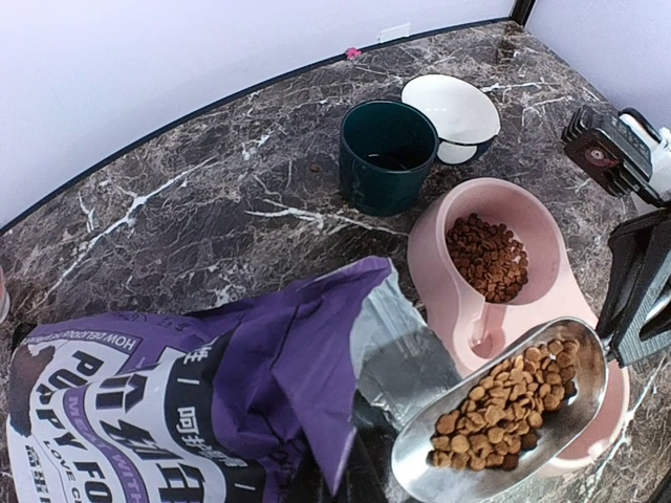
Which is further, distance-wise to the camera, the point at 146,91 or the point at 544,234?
the point at 146,91

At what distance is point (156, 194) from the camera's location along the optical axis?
1.222ft

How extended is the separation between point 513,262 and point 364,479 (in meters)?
0.321

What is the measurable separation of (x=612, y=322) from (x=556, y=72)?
22.10 inches

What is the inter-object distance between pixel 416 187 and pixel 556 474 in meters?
0.292

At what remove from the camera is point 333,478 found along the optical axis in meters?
0.066

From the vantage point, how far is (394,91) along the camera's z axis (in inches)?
17.42

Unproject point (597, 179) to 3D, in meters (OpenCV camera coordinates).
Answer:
(0.161, -0.044, 0.170)

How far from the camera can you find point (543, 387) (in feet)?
0.460

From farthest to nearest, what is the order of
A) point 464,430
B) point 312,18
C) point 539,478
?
point 312,18 > point 539,478 > point 464,430

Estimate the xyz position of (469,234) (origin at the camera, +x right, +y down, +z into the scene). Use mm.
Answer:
(138, -18, 332)

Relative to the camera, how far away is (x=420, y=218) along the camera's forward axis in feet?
1.105

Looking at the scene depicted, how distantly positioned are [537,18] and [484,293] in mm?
680

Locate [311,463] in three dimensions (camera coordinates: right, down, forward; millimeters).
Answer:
(-3, 48, 72)

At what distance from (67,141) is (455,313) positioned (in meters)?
0.475

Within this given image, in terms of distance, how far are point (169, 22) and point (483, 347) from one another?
0.454 metres

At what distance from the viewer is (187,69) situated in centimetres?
38.5

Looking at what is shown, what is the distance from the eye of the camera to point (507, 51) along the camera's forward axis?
19.91 inches

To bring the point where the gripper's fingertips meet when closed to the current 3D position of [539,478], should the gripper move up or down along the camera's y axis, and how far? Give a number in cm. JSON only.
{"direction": "down", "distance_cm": 15.9}

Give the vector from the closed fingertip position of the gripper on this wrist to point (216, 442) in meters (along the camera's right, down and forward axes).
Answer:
(-0.039, 0.008, 0.011)

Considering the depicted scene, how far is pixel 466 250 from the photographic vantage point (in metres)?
0.321

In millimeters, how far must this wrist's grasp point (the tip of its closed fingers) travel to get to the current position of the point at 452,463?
77

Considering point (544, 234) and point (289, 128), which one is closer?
point (544, 234)

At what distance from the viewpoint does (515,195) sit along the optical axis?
0.324m

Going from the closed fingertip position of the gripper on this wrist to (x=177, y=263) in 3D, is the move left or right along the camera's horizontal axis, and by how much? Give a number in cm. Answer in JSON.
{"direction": "left", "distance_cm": 15.2}

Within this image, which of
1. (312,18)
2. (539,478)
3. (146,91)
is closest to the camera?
(539,478)

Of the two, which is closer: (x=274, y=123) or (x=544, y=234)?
(x=544, y=234)
